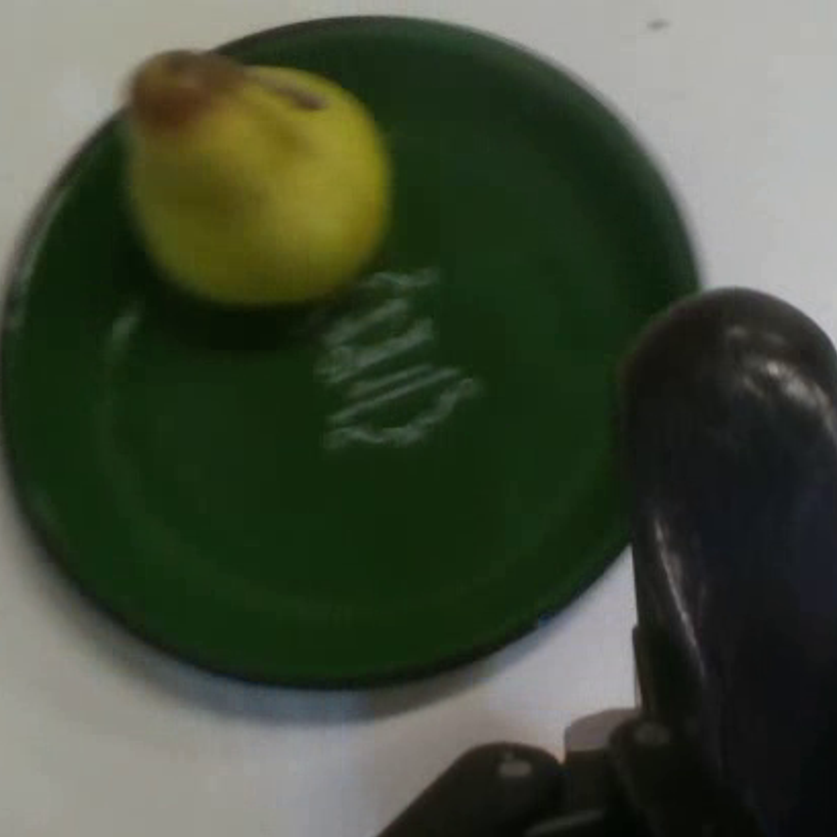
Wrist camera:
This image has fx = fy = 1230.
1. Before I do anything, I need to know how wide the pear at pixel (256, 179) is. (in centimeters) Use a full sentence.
The pear at pixel (256, 179) has a width of 8.0 cm.
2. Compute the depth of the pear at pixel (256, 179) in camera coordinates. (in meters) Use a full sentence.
Looking through the camera, the pear at pixel (256, 179) is about 0.364 m away.
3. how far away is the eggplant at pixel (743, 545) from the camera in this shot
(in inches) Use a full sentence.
The estimated depth of the eggplant at pixel (743, 545) from the camera is 6.3 in.
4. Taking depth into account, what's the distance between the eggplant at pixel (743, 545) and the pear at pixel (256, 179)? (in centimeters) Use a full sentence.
From the eggplant at pixel (743, 545) to the pear at pixel (256, 179) it is 25.1 cm.
